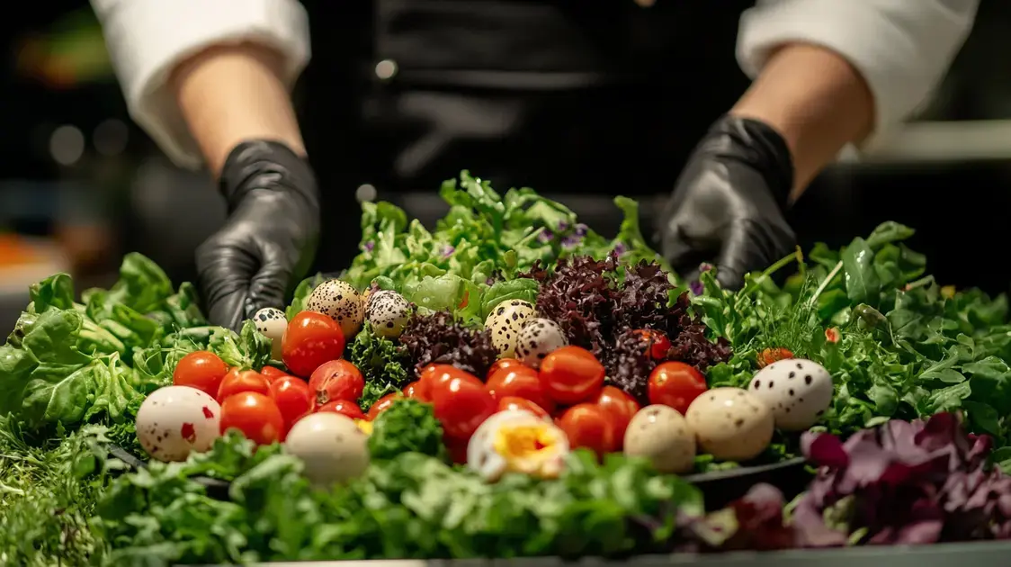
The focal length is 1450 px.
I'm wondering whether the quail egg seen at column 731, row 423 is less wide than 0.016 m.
no
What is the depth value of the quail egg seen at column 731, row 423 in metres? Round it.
0.53 m
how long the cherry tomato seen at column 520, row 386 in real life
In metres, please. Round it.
0.03 m
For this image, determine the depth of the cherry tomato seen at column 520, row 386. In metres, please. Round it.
0.57 m
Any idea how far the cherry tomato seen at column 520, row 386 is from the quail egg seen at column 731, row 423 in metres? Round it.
0.08 m
